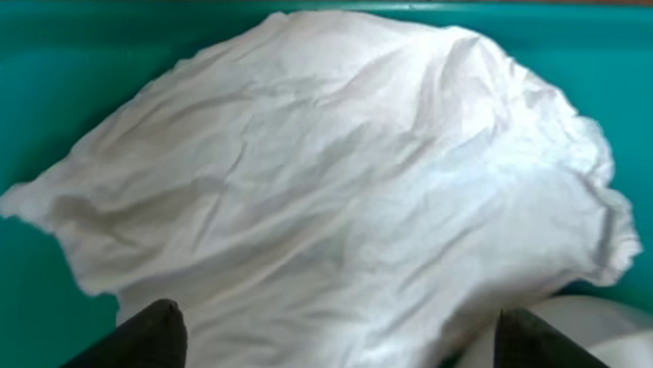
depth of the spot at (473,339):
18.2 cm
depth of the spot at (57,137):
15.9 cm
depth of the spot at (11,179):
16.1 cm
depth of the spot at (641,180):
18.0 cm
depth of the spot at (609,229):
17.4 cm
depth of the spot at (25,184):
15.7 cm
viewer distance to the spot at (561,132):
15.1 cm
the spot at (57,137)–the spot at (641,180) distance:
19.9 cm
